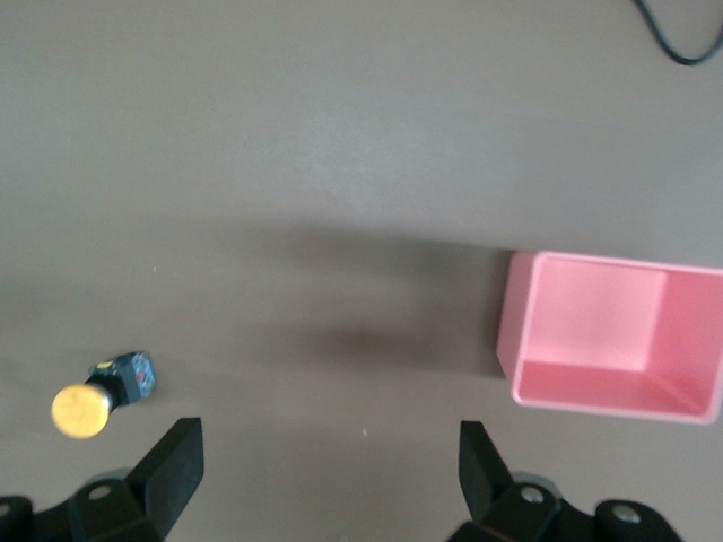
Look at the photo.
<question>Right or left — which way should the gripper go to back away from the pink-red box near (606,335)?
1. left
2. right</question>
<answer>1.</answer>
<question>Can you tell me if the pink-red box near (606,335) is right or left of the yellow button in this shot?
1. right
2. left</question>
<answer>1.</answer>
